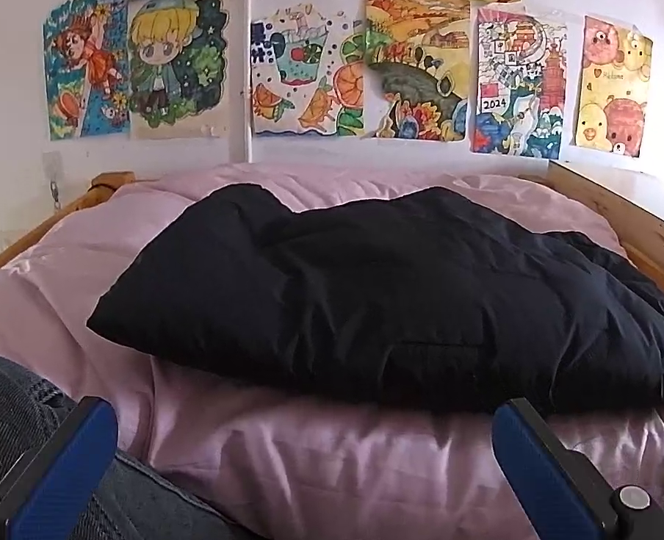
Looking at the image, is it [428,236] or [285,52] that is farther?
[285,52]

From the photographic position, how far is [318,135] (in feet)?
3.476

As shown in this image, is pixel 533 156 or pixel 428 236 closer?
pixel 428 236

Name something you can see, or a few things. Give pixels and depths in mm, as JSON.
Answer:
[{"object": "puffy pink duvet", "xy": [385, 481], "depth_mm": 283}, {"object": "black padded jacket", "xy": [408, 303], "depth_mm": 278}]

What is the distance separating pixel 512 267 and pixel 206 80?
91.7 centimetres

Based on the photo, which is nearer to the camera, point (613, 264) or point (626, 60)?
point (613, 264)

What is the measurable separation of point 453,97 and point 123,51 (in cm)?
82.6

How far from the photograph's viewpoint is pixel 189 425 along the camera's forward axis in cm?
29.7

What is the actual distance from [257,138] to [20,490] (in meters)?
1.063

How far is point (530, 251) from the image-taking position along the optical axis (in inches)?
14.11

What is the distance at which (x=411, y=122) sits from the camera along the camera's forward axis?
3.480 feet

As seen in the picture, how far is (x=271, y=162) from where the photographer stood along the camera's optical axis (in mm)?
1058

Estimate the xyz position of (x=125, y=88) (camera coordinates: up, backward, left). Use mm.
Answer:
(456, -983, 508)

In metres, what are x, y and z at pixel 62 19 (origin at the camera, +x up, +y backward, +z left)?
(0.654, -0.886, 0.686)

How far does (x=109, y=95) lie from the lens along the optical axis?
38.82 inches

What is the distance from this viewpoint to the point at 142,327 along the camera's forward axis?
25.8 centimetres

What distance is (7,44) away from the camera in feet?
2.930

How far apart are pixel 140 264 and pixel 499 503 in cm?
30.4
